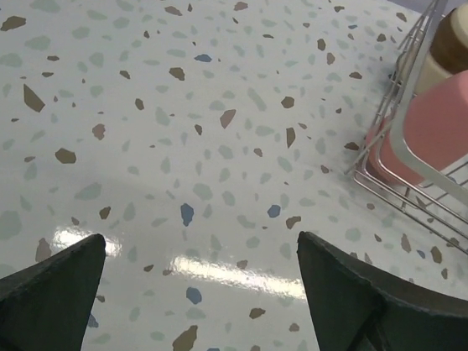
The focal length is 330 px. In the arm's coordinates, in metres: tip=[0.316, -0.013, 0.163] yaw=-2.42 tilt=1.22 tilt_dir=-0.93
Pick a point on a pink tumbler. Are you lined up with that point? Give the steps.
Pink tumbler: at (440, 125)
Going straight down, the gripper lands at: (170, 276)
Offset right in the image ~ 0.211 m
Offset up in the image ~ 0.117 m
Image right, in the arm's axes = (cos(yaw), sin(yaw)) = (cos(-2.42), sin(-2.42)) = (-0.751, -0.661)
Image up, in the arm's axes = (-sin(yaw), cos(yaw)) = (0.661, -0.751)
Move = offset right * image right + offset up * image up = 0.211 * (-0.751, -0.661) + 0.117 * (0.661, -0.751) = (-0.081, -0.227) m
New position = tip + move = (0.316, -0.013) + (-0.081, -0.227) = (0.235, -0.240) m
Length of the move = sqrt((-0.081)**2 + (-0.227)**2) = 0.241 m
Lined up (within 0.02 m)? 0.241 >= 0.02, so no
